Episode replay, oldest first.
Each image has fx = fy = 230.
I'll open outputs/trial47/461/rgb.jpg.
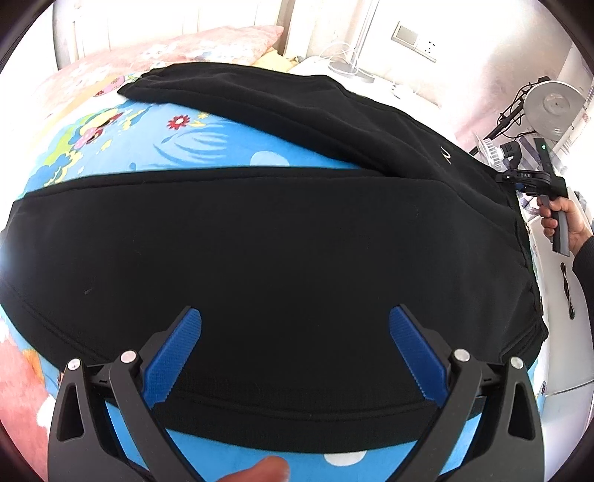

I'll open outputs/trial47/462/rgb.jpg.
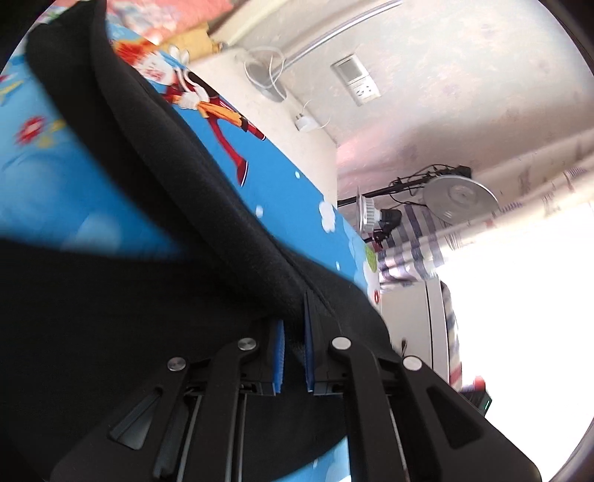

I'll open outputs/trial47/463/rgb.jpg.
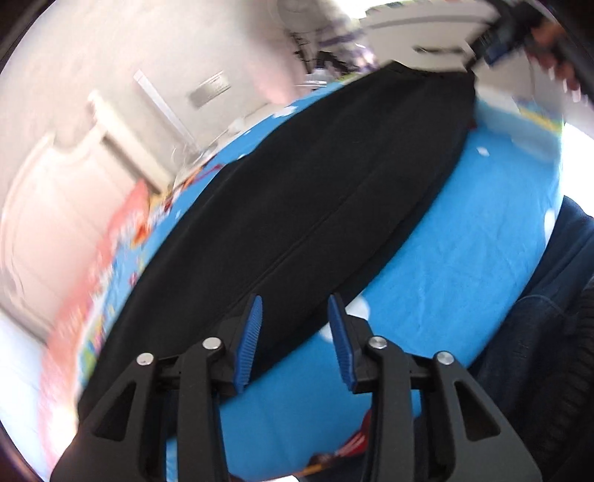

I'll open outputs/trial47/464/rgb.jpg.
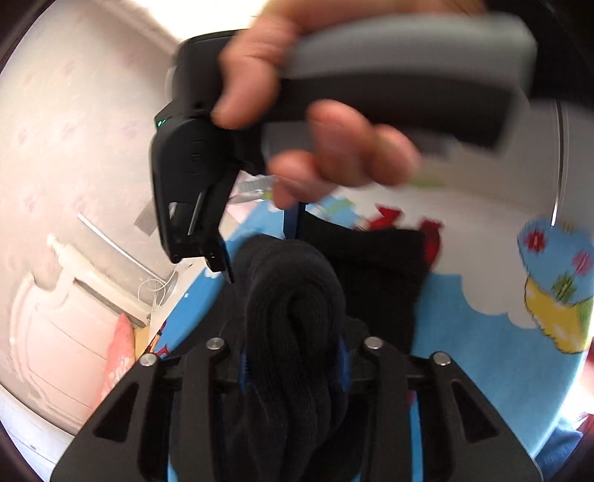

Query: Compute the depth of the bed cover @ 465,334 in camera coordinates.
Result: roughly 12.4 centimeters
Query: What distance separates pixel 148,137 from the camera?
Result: roughly 63.4 centimeters
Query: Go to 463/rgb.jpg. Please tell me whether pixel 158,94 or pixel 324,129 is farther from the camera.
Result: pixel 158,94
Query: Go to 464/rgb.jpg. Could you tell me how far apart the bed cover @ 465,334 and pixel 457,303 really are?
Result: roughly 2.6 centimeters
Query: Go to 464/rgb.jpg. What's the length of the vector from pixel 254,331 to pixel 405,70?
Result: roughly 9.9 centimeters
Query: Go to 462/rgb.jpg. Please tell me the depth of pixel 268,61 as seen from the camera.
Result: roughly 51.0 centimeters
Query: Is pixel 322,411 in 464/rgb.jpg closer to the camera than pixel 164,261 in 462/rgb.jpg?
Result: yes
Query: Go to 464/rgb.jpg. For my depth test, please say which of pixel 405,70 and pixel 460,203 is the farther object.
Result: pixel 460,203
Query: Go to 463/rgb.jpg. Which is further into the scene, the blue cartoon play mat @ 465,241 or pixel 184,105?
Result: pixel 184,105
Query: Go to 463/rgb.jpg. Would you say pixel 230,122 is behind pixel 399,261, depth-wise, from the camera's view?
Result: yes
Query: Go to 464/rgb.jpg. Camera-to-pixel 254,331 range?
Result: roughly 8.2 centimeters
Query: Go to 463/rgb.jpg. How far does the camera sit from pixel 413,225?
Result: roughly 15.6 centimeters
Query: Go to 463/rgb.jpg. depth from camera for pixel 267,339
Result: roughly 15.0 centimeters
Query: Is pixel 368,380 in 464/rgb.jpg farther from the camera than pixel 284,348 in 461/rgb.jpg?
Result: no
